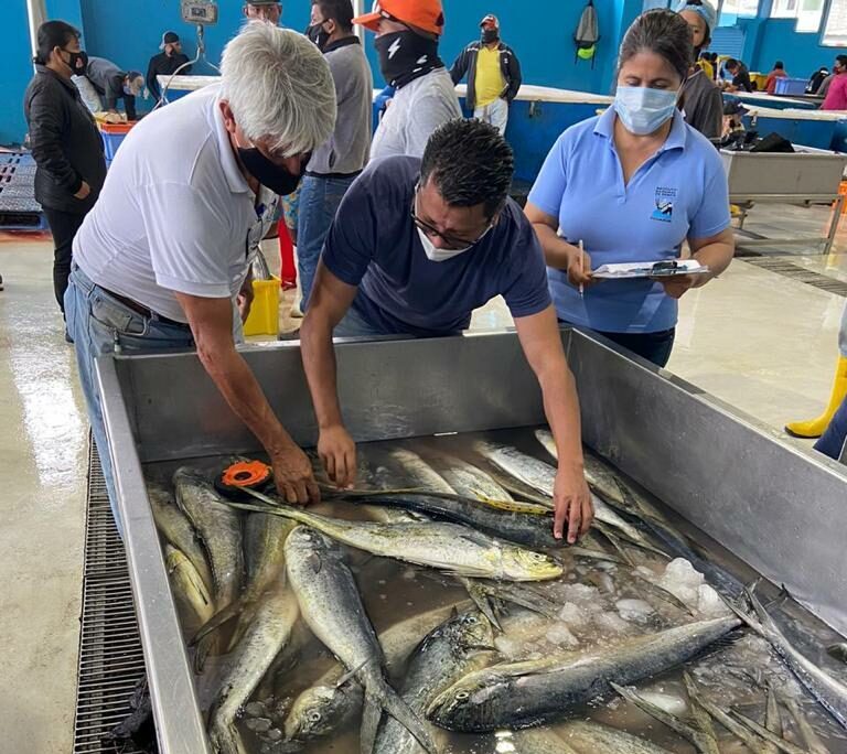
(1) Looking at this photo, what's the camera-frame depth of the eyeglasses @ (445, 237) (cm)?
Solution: 222.6
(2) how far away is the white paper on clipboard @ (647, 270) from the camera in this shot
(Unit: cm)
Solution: 252.3
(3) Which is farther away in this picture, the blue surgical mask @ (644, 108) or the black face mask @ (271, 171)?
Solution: blue surgical mask
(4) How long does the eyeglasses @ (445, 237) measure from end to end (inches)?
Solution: 5.5
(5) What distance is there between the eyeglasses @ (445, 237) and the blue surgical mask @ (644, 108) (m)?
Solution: 0.672
